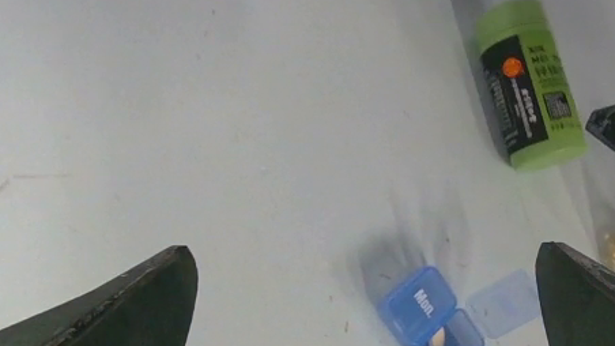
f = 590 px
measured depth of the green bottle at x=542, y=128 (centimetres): 36.5
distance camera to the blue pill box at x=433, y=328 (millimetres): 311
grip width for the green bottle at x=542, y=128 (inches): 1.8
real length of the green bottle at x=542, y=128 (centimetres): 10.8
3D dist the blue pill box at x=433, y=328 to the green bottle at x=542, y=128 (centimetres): 14.4
